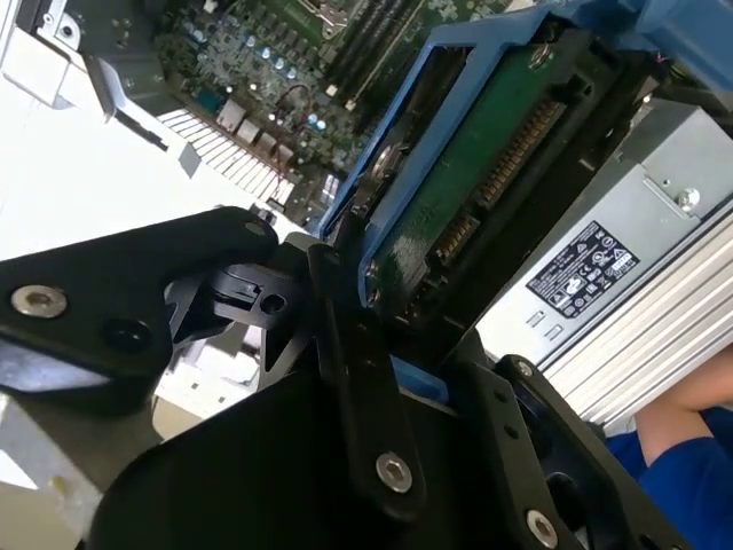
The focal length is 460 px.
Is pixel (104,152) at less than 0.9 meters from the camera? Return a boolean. true
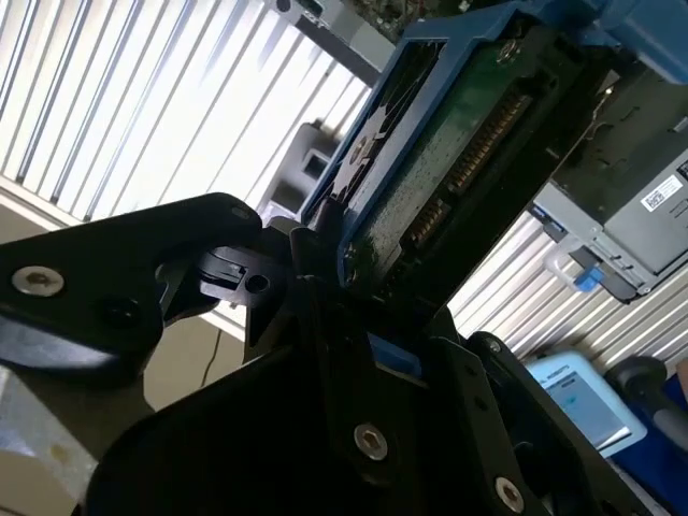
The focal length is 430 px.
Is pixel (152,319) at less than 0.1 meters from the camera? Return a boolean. true
